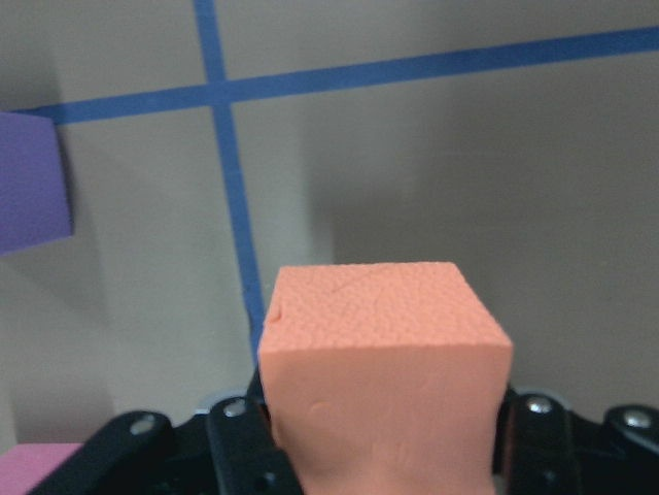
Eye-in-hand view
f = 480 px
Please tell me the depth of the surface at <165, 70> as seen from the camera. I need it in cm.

The camera is 21.5 centimetres from the surface at <165, 70>.

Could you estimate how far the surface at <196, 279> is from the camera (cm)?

Close to 23.0 centimetres.

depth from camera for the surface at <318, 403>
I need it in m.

Looks like 0.112 metres.

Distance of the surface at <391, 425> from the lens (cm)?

About 11.4 centimetres.

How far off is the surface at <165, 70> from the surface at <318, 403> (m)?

Roughly 0.171 metres.

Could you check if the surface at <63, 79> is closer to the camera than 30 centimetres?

yes

